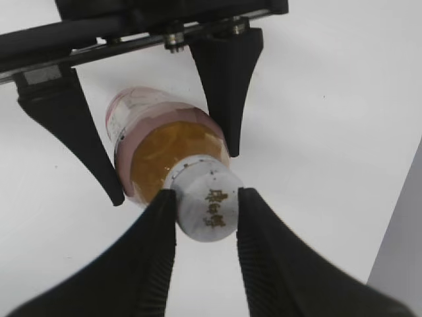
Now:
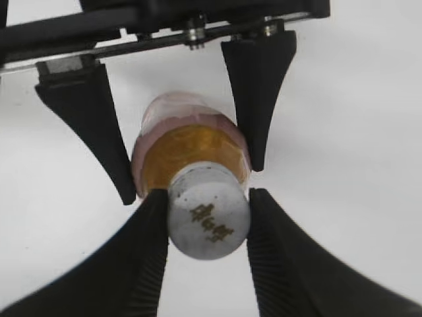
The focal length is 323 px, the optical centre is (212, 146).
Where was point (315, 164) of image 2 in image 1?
[248, 175]
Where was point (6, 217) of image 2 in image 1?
out of view
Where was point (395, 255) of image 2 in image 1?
hidden
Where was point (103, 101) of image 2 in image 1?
moved
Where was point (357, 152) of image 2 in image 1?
[288, 166]
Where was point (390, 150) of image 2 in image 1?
[317, 166]
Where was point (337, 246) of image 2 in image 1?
hidden
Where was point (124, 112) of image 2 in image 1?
hidden
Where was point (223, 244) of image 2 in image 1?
moved
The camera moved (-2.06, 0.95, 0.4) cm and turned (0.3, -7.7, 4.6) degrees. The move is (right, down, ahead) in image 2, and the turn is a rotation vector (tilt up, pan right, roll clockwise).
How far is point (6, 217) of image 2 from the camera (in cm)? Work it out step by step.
In image 1: out of view, so can't triangulate
Depth by eye ≈ 30.6 cm
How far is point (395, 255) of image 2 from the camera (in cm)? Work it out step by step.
In image 1: hidden, so can't triangulate
Depth by eye ≈ 41.5 cm
